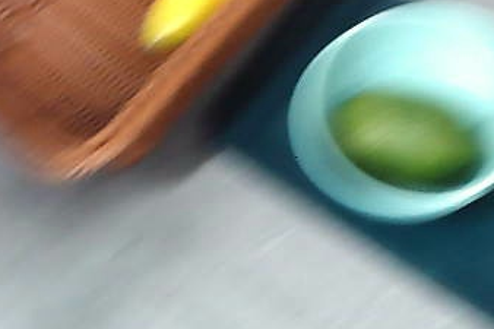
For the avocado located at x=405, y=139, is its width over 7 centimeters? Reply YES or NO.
NO.
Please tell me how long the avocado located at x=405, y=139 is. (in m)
Estimated 0.085 meters.
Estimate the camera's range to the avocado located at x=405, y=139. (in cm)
34.6 centimeters or so.
